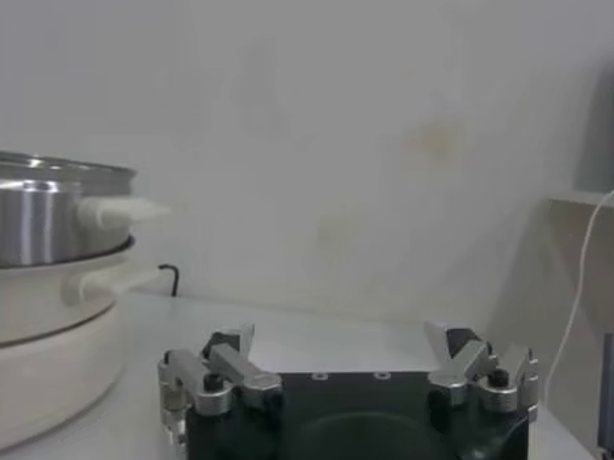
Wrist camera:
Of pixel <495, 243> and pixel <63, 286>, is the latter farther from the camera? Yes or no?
No.

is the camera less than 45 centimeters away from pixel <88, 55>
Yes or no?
No.

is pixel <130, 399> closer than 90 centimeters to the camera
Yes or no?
Yes.

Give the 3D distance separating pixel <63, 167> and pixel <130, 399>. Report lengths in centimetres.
approx 23.2 centimeters

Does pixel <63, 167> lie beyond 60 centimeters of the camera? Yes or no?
No.

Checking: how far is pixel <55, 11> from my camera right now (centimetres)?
Roughly 72.7 centimeters from the viewpoint.

